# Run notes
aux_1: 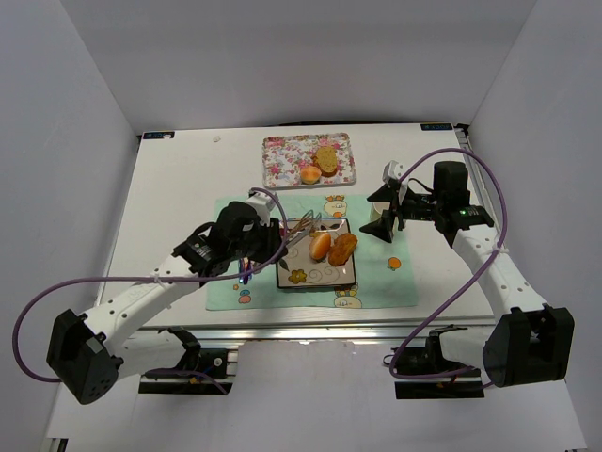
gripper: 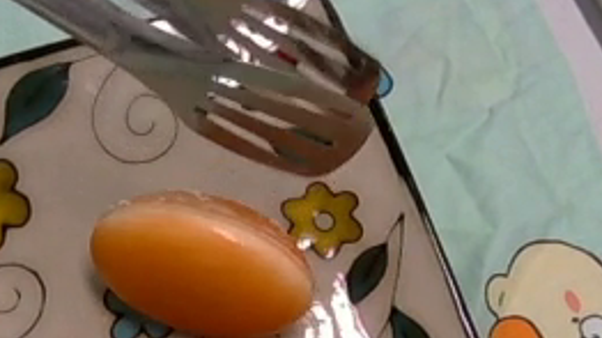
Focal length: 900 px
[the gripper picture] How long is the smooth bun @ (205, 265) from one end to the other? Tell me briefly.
That's around 3.3in.
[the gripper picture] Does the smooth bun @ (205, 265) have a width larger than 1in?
Yes.
